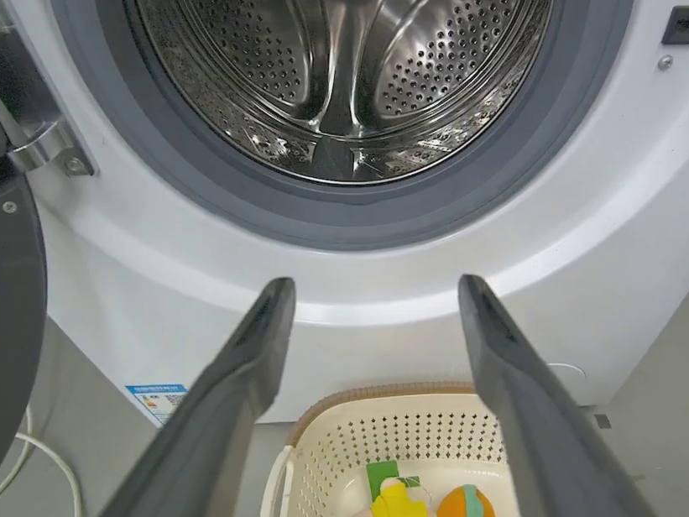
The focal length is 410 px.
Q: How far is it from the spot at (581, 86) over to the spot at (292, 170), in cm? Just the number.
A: 26.9
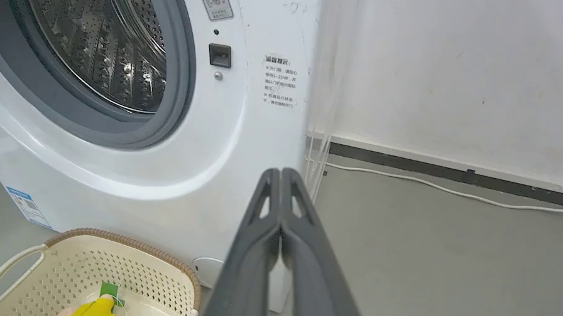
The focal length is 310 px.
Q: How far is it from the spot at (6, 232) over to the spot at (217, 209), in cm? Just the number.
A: 63.1
